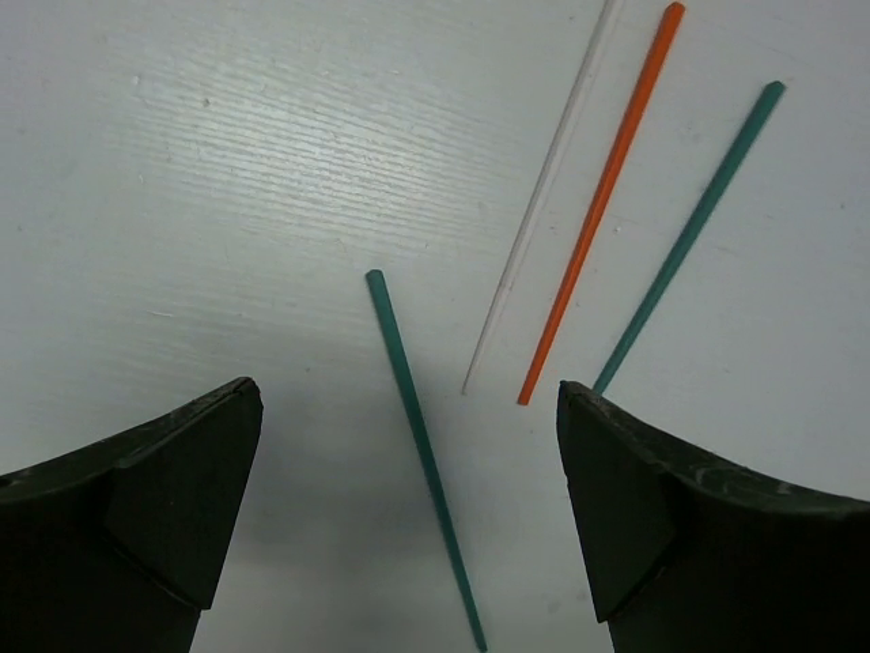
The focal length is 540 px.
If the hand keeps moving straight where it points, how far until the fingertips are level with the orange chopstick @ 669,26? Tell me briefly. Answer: The orange chopstick @ 669,26: 16.9 cm.
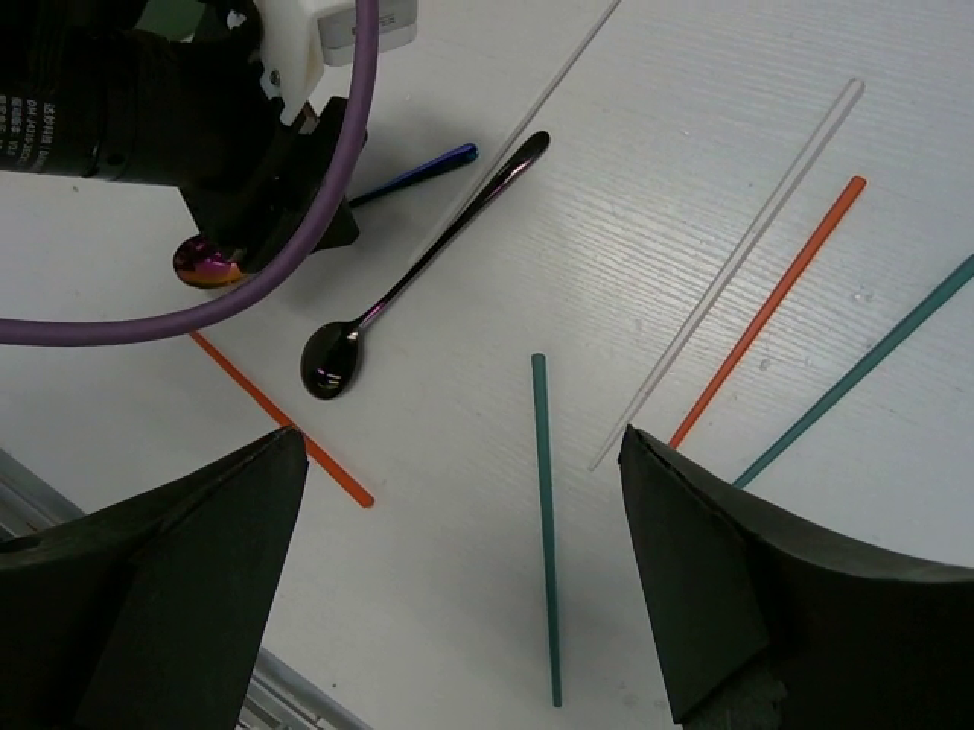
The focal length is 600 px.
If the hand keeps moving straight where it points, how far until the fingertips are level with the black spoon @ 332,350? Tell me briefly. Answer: The black spoon @ 332,350: 15.5 cm.
